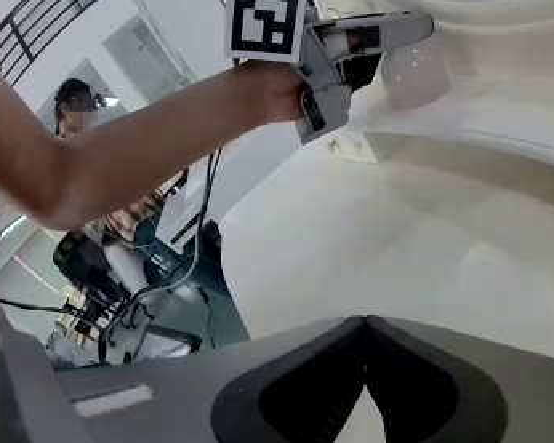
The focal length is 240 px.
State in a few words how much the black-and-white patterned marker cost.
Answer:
Can't tell from the photo.
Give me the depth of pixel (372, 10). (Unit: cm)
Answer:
24.3
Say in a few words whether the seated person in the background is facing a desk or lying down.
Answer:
Sitting, not lying down.
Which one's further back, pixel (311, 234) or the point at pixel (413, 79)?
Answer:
pixel (311, 234)
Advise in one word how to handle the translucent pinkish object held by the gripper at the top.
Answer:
Gently
